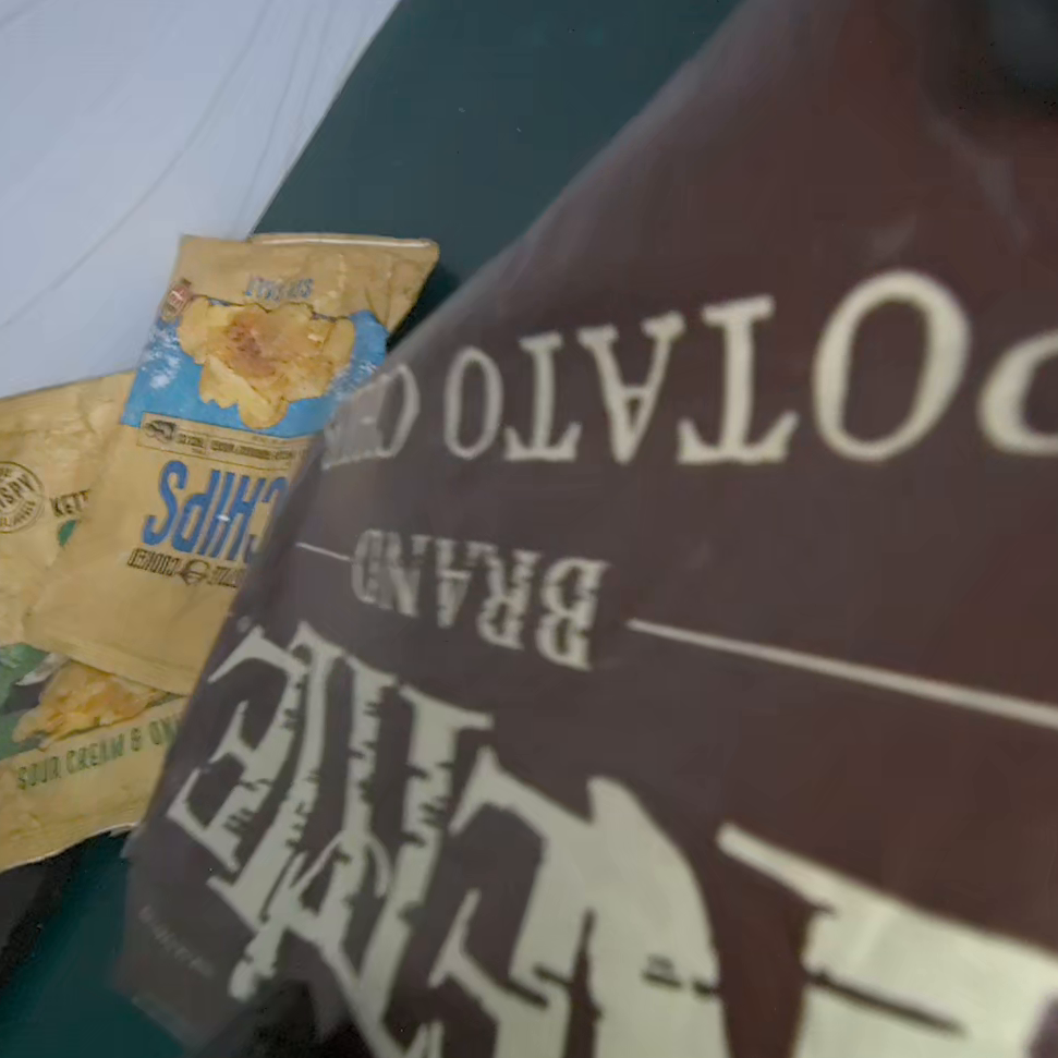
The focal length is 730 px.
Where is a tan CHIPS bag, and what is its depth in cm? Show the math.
Pixel: (279, 314)
Edges: (130, 679), (315, 236)
Size in the image = √((315 − 130)² + (679 − 236)²) = 480 px
Physical size ≈ 26.7 cm
Depth = focal length × physical size / size in the image = 730 × 26.7 / 480 = 40.6 cm
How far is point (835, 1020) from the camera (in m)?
0.061
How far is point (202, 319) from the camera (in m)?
0.452
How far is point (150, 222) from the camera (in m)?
0.472
